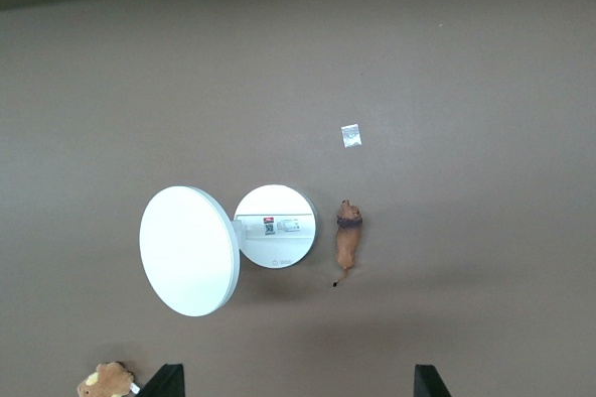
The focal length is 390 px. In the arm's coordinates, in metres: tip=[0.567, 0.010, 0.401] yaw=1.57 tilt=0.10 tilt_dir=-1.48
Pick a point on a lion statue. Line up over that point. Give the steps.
Lion statue: at (347, 241)
Spot straight below the gripper: (345, 246)
Offset right in the image ~ 0.003 m
Offset up in the image ~ 0.007 m
Image right, in the arm's axes = (cos(yaw), sin(yaw)) = (cos(1.57), sin(1.57)) = (0.001, 1.000)
Image up, in the arm's axes = (-sin(yaw), cos(yaw)) = (-1.000, 0.001)
Move = offset right * image right + offset up * image up = 0.003 * (0.001, 1.000) + 0.007 * (-1.000, 0.001) = (-0.007, 0.003) m
Target = tip + move = (0.567, 0.010) + (-0.007, 0.003) = (0.560, 0.013) m
Distance to move = sqrt((-0.007)**2 + 0.003**2) = 0.008 m
Already lined up (within 0.02 m)? 0.008 < 0.02, so yes
